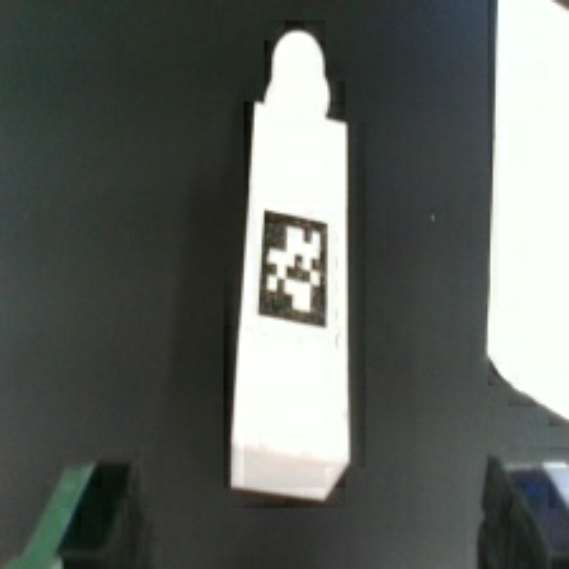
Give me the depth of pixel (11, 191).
143 mm

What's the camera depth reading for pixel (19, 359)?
129 mm

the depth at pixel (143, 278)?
141 mm

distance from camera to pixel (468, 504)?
135 mm

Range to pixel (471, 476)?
138 mm

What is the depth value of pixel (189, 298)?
141 mm

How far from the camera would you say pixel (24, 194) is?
143 mm

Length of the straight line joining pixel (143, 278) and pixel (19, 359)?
40 mm

